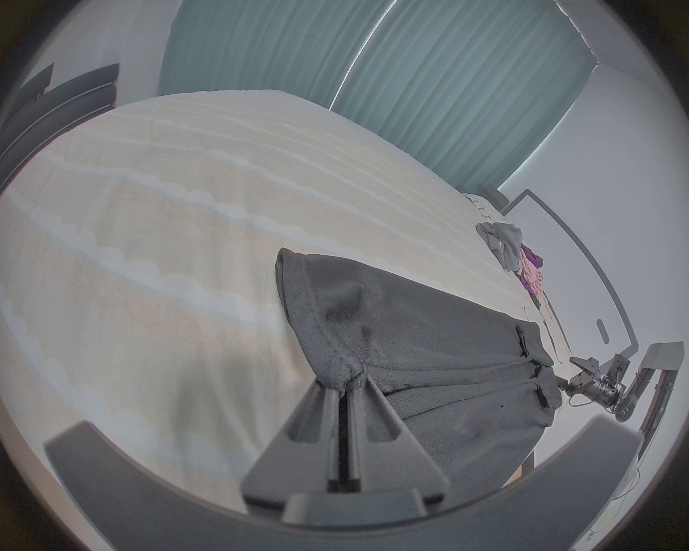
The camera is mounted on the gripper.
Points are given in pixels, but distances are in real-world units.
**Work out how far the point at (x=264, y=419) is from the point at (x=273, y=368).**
2.6 centimetres

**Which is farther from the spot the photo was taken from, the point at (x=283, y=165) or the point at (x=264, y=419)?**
the point at (x=283, y=165)

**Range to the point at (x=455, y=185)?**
151.3 centimetres

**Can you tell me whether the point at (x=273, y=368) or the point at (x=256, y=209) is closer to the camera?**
the point at (x=273, y=368)

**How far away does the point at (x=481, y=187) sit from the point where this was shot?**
149.3 centimetres

